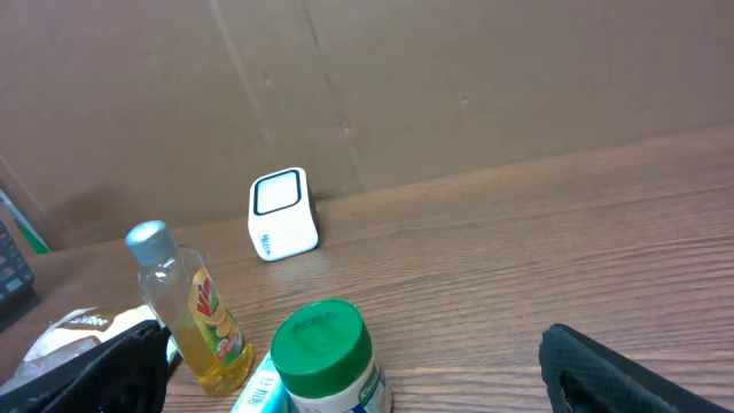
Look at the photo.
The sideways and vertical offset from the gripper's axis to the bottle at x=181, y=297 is 14.9 cm left and 12.3 cm down.
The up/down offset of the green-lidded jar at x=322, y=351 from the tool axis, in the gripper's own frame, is 11.2 cm down.
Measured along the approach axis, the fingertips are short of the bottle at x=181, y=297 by 17.0 cm.
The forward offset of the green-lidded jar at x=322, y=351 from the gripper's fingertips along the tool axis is 10.4 cm.
